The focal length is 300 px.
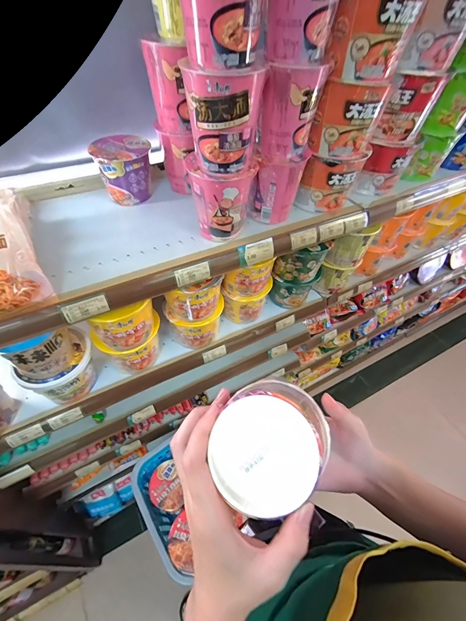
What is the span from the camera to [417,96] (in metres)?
0.51

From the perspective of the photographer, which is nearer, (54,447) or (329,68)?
(329,68)

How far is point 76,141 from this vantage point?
54.8 centimetres

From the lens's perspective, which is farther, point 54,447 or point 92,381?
point 54,447

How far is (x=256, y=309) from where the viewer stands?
72.0cm

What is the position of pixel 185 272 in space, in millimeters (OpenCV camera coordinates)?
(-76, -61, 481)

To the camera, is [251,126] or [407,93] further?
[407,93]

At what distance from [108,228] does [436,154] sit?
0.70 m

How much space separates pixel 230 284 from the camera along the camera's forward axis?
658mm

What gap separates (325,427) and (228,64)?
40.4 cm

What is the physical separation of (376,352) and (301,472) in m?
1.52

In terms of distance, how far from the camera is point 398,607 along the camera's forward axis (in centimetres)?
22.6

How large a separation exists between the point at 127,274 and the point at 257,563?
1.220 feet

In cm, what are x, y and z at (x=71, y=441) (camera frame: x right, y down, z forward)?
(-38.0, 30.7, 70.1)

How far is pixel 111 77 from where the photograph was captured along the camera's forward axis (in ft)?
1.65

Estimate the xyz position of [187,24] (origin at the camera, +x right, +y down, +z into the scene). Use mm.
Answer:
(-49, -310, 323)

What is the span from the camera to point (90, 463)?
808mm

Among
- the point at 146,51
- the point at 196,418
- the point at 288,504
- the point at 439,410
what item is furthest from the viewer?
the point at 439,410

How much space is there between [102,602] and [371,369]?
63.95 inches

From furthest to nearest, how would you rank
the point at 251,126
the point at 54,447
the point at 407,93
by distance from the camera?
the point at 54,447
the point at 407,93
the point at 251,126

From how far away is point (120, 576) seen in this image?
106.9cm

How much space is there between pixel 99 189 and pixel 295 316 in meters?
0.55

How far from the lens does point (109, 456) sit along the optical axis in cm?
83.1
